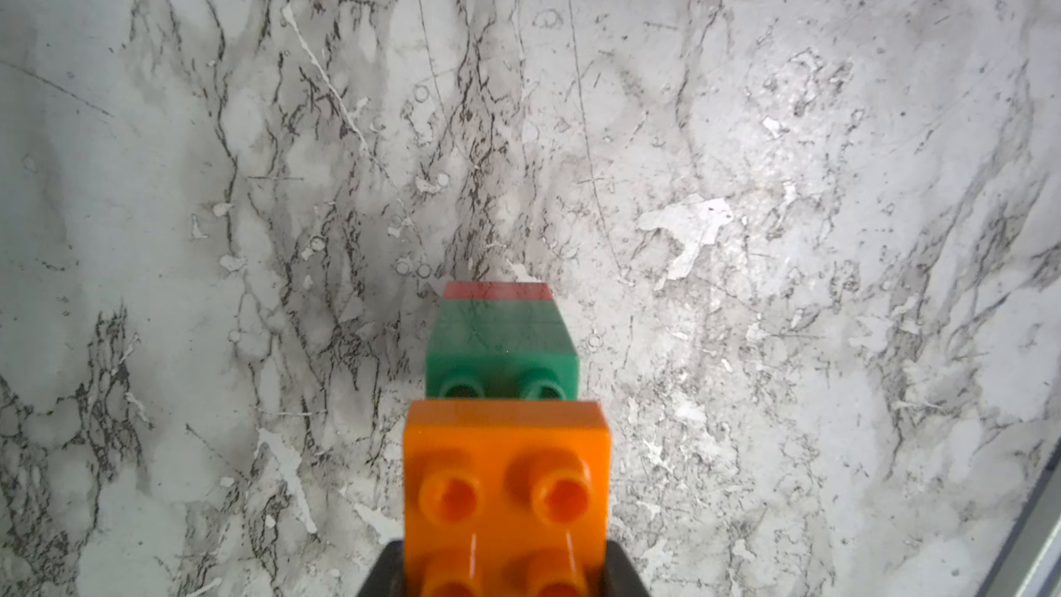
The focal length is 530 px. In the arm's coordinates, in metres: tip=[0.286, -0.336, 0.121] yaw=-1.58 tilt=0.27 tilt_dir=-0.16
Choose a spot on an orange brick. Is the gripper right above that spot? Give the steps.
Orange brick: pixel (505, 462)
Where the gripper would land: (493, 565)
Offset right in the picture: about 0.001 m
Offset up in the picture: about 0.029 m
Picture right, in the arm's axes = (cos(yaw), sin(yaw)) = (cos(-1.58), sin(-1.58)) = (-0.009, -1.000)
Picture up, in the arm's axes = (-sin(yaw), cos(yaw)) = (1.000, -0.009)
Move = offset right * picture right + offset up * picture up = 0.001 * (-0.009, -1.000) + 0.029 * (1.000, -0.009) = (0.029, -0.001) m
Goal = tip + move = (0.286, -0.336) + (0.029, -0.001) = (0.315, -0.337) m
Length of the move = sqrt(0.029^2 + (-0.001)^2) = 0.029 m
Lined up (within 0.02 m)? 0.029 >= 0.02, so no
